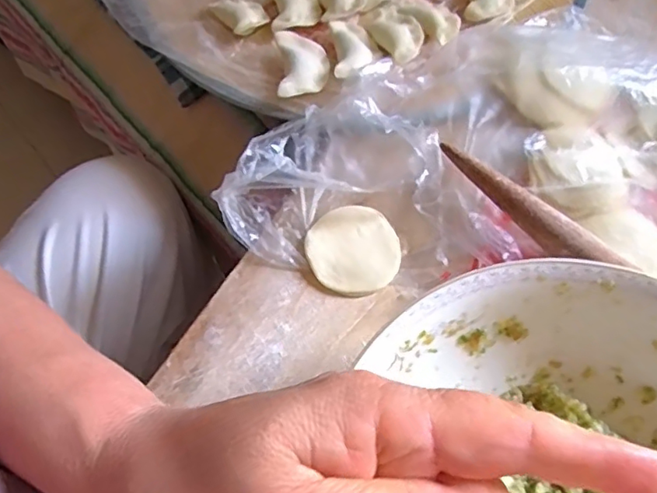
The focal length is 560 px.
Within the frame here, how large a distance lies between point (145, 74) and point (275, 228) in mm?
292

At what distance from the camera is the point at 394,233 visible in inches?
13.46

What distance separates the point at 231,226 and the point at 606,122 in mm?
259

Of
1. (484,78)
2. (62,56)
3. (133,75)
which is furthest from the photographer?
(62,56)

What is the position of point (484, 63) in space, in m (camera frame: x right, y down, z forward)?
(0.106, -0.124, 0.385)

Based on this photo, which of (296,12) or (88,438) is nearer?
(88,438)

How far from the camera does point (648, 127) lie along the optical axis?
1.183 ft

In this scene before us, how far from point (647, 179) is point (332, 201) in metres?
0.189

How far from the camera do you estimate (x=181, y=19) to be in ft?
1.377

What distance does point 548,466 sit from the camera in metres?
0.143

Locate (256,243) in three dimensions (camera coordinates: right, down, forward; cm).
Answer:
(-4.3, -0.1, 33.4)

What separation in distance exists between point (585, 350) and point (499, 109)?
0.568 ft

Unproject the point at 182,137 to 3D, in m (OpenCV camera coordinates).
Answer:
(-0.141, -0.105, 0.536)

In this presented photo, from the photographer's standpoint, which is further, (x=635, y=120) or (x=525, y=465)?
(x=635, y=120)

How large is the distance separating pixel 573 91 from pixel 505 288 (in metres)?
0.158

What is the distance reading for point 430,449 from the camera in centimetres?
14.0

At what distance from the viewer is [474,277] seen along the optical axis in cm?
25.6

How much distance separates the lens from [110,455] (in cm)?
15.1

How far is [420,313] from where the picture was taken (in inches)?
9.80

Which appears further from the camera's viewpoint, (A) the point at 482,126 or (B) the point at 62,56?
(B) the point at 62,56

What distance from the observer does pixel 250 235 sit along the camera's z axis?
335mm

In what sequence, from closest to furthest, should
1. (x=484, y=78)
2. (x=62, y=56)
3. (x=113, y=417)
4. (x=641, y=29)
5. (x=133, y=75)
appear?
1. (x=113, y=417)
2. (x=484, y=78)
3. (x=641, y=29)
4. (x=133, y=75)
5. (x=62, y=56)

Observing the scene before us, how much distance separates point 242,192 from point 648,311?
21.9 cm
